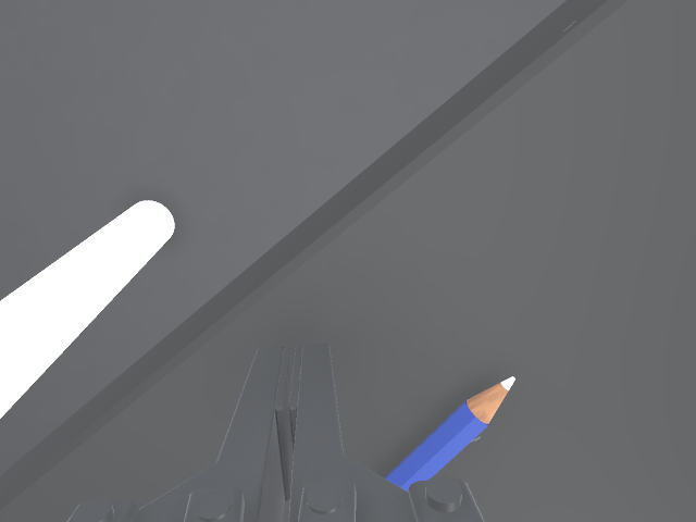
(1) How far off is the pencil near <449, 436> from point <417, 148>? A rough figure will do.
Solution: approx. 69 mm
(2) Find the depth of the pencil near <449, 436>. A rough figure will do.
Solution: approx. 120 mm
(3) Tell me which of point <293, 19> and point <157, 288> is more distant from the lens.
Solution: point <157, 288>
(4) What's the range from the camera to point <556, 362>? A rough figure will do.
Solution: approx. 120 mm
